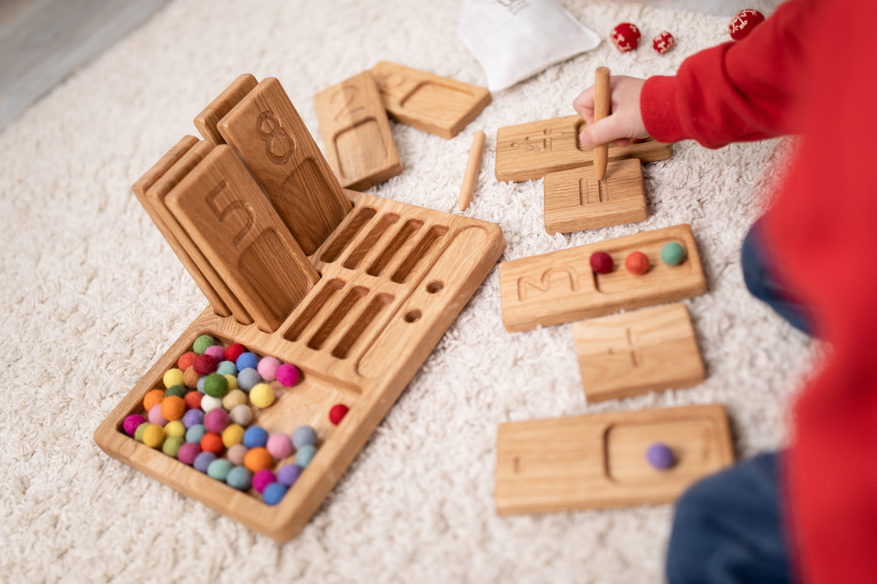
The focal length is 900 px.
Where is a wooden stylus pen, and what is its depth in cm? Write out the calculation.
Position in the image: (600, 115)
Edges: (600, 180), (601, 67)
Size in pixels = √((601 - 600)² + (180 - 67)²) = 113 px
Real size ≈ 9.0 cm
Distance = focal length × real size / size in pixels = 900 × 9.0 / 113 = 71.7 cm
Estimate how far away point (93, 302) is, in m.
0.85
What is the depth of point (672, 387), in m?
0.64
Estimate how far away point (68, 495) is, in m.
0.71
